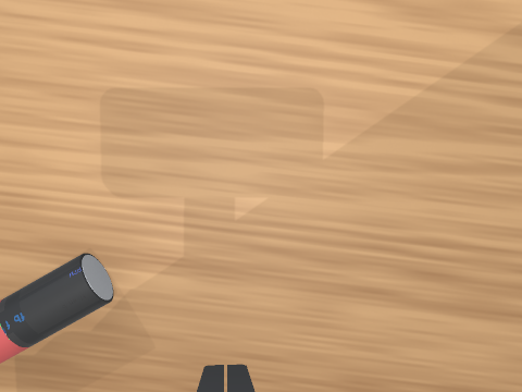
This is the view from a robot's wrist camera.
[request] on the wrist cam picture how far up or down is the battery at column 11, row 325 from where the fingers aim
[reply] 1.2 centimeters up
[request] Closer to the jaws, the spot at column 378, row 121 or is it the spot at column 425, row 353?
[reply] the spot at column 425, row 353
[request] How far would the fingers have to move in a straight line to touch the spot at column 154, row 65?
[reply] roughly 10.0 centimeters
